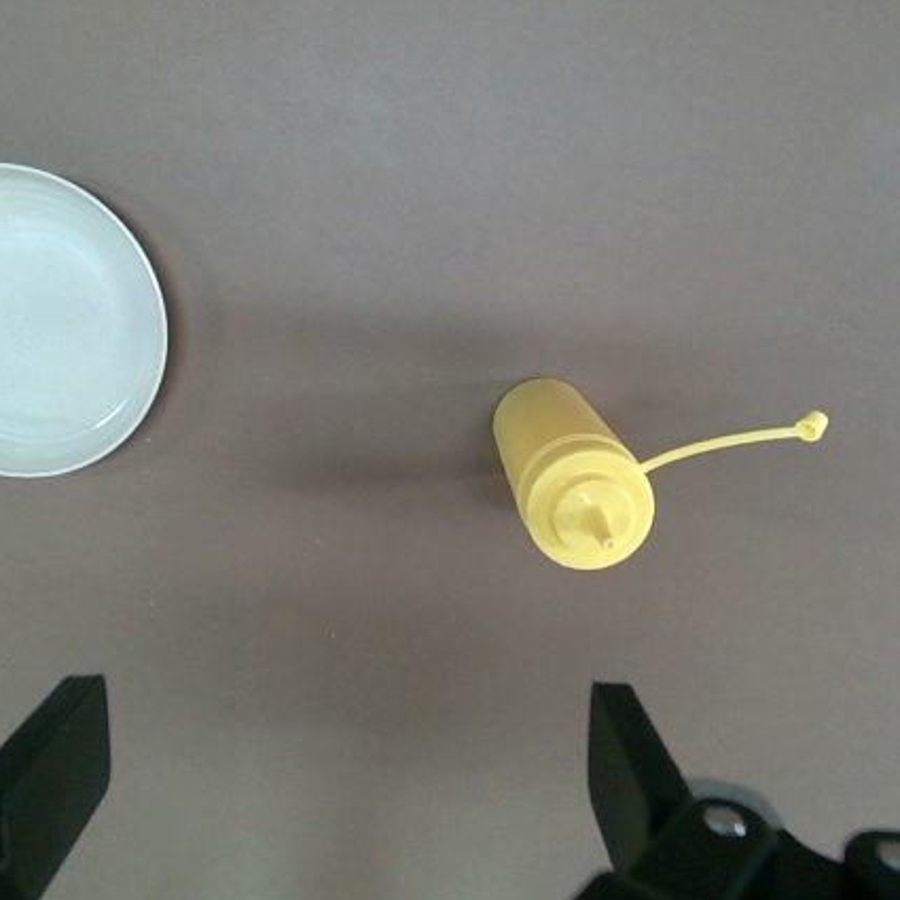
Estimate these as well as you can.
If the hand keeps moving straight where it points, how far until the fingertips are level with the yellow squeeze bottle? (Unit: inches) Tell me briefly.
Answer: Around 8.7 inches forward.
Does the yellow squeeze bottle lie left or right of the jaws? Tell me briefly.
Answer: Easy: right.
